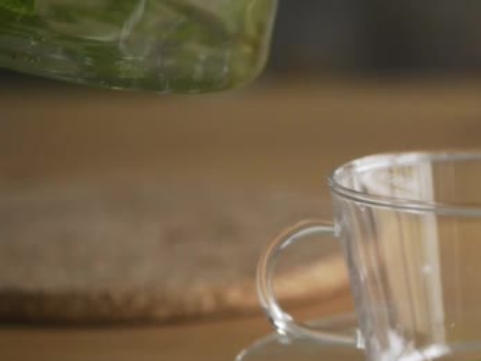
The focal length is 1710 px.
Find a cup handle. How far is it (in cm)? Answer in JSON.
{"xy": [269, 289], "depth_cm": 52.5}
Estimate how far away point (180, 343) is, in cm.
57.9
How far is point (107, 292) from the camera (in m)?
0.597
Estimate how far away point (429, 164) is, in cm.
54.8
